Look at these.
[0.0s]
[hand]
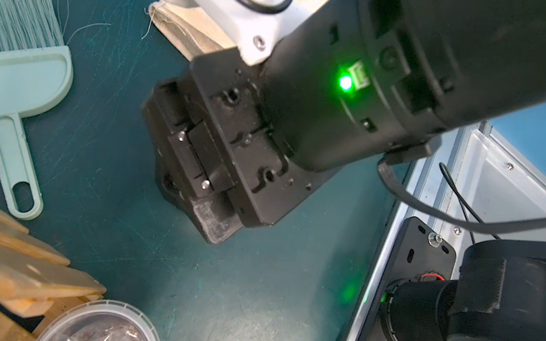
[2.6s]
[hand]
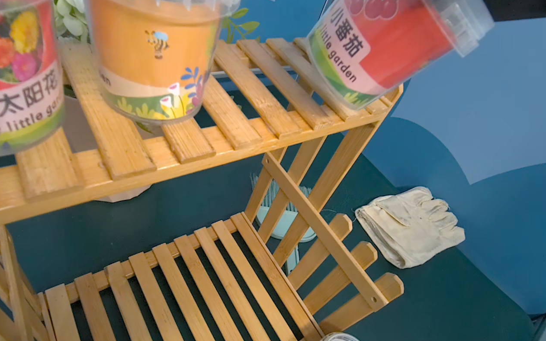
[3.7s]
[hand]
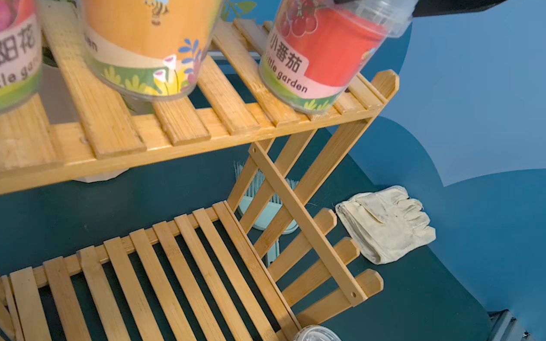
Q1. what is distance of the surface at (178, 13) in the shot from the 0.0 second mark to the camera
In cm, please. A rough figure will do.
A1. 29 centimetres

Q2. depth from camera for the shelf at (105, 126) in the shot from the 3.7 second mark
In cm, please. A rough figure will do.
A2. 11 centimetres

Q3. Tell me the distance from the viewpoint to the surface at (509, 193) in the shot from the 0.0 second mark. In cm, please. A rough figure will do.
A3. 42 centimetres

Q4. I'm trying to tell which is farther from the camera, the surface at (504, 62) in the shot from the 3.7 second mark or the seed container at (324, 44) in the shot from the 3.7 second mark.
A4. the surface at (504, 62) in the shot from the 3.7 second mark

